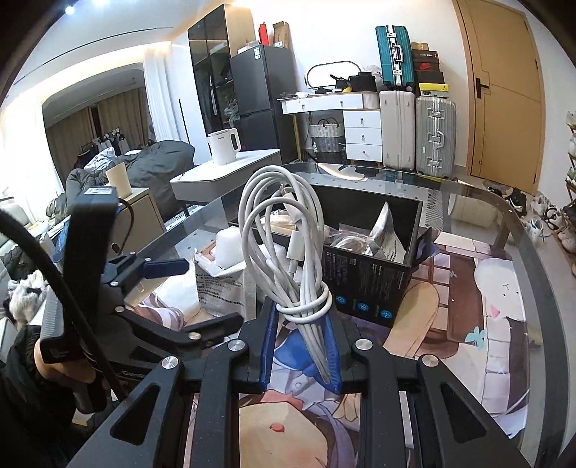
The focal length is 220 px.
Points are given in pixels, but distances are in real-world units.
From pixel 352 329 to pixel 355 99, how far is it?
1.991m

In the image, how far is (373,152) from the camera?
1759 millimetres

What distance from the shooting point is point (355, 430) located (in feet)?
0.369

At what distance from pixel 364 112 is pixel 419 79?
60.9 centimetres

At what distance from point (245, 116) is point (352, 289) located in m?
2.601

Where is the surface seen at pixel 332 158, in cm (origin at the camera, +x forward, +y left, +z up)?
(204.4, -33.7, 90.8)

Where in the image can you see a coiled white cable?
(284, 245)

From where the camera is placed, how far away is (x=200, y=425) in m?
0.041

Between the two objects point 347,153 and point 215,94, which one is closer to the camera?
point 347,153

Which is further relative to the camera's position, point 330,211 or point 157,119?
point 157,119

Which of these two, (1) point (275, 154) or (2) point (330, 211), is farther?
(1) point (275, 154)

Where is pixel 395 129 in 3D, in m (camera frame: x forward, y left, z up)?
(1.498, -0.795, 0.994)

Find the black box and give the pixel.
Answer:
(364, 288)

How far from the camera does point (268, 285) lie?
0.110m

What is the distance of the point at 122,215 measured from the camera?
562mm

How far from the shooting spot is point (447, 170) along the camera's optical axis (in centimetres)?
143.1

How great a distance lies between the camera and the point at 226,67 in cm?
195.6

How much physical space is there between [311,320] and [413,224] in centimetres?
18.8

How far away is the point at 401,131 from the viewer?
58.17 inches
